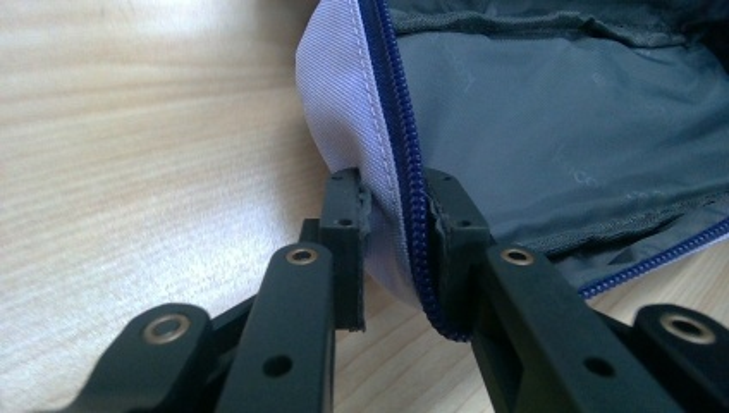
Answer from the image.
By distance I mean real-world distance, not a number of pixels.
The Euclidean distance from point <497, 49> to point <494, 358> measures 15.9 cm.
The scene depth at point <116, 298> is 11.0 cm.
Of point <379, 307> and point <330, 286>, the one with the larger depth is point <379, 307>.
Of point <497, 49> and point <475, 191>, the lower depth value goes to point <475, 191>.
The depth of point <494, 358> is 7.3 cm.
